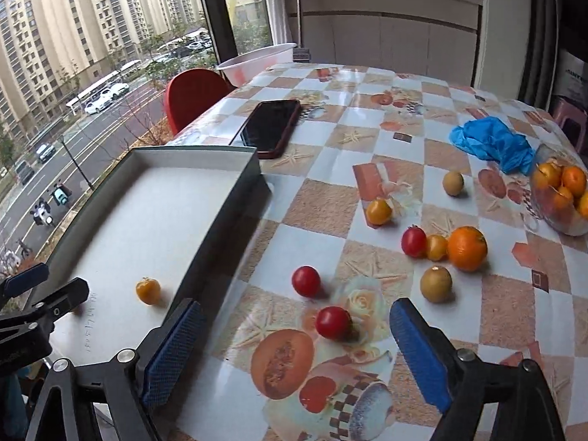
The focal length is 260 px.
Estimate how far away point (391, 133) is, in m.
0.32
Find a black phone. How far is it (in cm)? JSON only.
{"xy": [272, 127], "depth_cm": 34.6}
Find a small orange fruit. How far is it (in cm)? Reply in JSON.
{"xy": [148, 291], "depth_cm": 18.5}
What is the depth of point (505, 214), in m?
0.21
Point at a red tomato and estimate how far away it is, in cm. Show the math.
Pixel: (333, 322)
Edges: (315, 319), (352, 326)
Size in the image = √((352 − 315)² + (326 − 319)²) = 38 px
True size ≈ 2.5 cm
Distance = focal length × true size ÷ size in the image = 260 × 2.5 ÷ 38 = 17.1 cm
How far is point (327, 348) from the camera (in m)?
0.17
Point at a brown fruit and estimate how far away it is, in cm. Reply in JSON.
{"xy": [435, 283], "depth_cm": 16.2}
